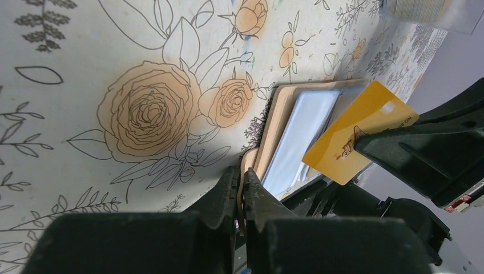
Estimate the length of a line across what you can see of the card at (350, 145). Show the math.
True size: about 8.4 cm
Endpoints: (324, 174), (397, 97)
Size in pixels = sqrt((397 - 324)^2 + (174 - 97)^2) = 106 px
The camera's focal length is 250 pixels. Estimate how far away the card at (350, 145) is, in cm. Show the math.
Depth = focal length * true size / size in pixels = 250 * 8.4 / 106 = 19.8 cm
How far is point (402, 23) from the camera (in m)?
0.258
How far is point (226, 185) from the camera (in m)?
0.108
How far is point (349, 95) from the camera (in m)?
0.228
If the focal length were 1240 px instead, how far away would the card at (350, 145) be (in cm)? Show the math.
Depth = focal length * true size / size in pixels = 1240 * 8.4 / 106 = 98.3 cm
